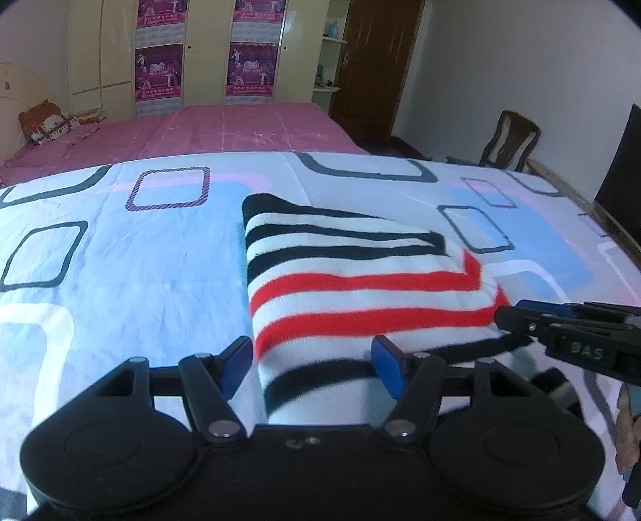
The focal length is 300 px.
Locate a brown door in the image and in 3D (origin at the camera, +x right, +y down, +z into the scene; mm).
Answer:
(376,60), at (641, -2191, 2486)

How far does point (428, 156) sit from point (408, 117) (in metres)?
0.615

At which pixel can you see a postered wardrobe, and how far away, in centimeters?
(208,52), 168.9 centimeters

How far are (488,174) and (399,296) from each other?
0.590 meters

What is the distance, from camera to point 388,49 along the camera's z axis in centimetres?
241.9

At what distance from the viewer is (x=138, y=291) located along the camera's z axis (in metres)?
0.212

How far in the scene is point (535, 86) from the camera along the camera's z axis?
1401 millimetres

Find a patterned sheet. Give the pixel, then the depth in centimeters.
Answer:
[119,249], 24.4 centimeters

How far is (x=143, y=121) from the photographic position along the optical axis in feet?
4.573

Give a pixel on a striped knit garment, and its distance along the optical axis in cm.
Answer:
(360, 280), 20.6 cm

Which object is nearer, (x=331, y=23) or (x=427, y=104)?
(x=331, y=23)

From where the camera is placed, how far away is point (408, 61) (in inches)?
100.95

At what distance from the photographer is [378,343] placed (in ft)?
0.437

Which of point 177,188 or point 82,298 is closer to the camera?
point 82,298

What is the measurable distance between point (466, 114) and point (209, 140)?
2259mm

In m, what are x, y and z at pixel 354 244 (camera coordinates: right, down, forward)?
(0.032, -0.022, 0.242)

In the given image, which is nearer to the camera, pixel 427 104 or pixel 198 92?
pixel 198 92

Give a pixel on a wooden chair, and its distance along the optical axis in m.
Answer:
(509, 140), 1.759 m

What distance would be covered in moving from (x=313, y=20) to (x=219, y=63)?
0.820m

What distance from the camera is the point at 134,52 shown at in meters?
1.451

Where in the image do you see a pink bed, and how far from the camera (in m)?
[240,124], 1.269 m

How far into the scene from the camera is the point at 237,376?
0.118 metres

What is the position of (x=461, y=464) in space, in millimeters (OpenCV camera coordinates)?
(29, 38, 45)
